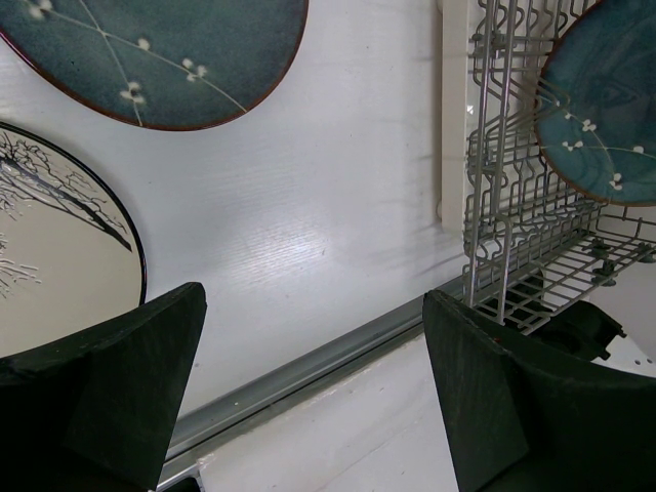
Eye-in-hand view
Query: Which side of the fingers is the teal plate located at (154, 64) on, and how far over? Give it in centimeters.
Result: From here, 11.4 centimeters to the left.
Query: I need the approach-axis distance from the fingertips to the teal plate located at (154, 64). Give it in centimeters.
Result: Close to 18.8 centimeters.
